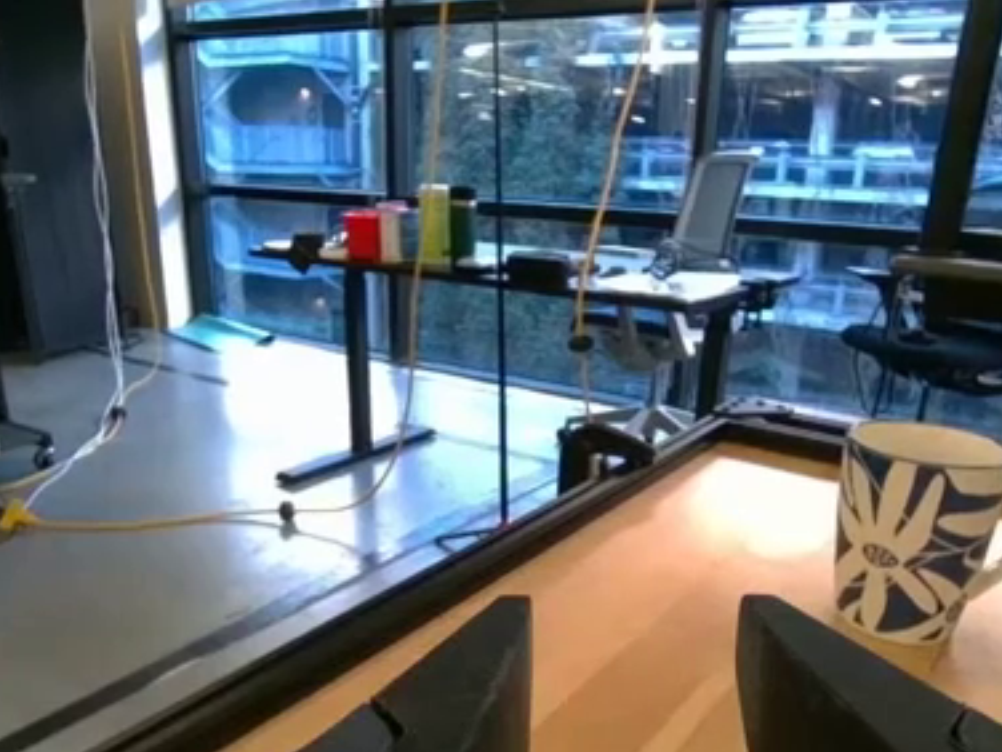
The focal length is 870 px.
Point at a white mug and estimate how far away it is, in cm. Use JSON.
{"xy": [912, 534], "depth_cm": 45.1}
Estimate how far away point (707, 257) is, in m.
2.783
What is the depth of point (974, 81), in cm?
97.6
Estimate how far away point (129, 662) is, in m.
1.893
